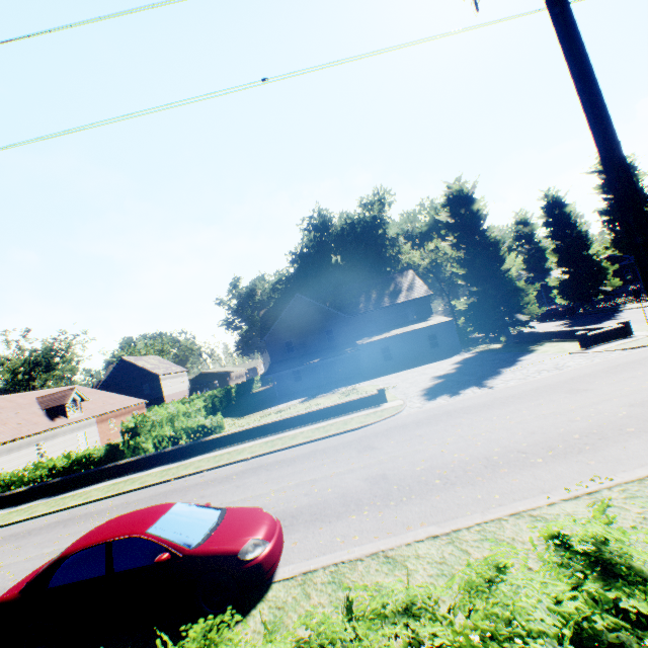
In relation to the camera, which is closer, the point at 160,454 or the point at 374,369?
the point at 160,454

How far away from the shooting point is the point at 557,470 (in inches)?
281

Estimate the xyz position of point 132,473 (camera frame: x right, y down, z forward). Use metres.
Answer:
(-10.58, 8.23, 17.86)

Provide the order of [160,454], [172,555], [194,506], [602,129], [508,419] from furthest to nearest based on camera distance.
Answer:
[160,454], [508,419], [194,506], [172,555], [602,129]

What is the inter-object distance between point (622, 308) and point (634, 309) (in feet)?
8.04

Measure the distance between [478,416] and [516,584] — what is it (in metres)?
10.7

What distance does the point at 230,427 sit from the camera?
2488 centimetres

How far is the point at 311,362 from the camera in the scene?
109 feet

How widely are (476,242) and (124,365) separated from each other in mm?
54539

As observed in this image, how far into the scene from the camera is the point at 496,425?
418 inches

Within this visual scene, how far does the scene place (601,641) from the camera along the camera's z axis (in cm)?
201

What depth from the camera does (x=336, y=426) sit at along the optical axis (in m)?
15.8

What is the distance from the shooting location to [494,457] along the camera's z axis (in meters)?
8.51

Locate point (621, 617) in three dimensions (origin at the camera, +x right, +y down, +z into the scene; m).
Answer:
(2.05, 2.02, 2.23)

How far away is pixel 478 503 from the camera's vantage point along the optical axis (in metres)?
6.71

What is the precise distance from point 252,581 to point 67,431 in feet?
123

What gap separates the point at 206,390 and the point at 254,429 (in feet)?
187

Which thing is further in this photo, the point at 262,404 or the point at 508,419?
the point at 262,404

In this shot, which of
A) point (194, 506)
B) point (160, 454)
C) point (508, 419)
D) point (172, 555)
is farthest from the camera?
point (160, 454)

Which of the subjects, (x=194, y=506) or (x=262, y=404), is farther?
(x=262, y=404)

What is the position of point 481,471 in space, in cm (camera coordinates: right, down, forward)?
(388, 363, 798)

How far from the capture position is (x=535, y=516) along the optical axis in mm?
5684

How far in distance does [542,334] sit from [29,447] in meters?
44.5
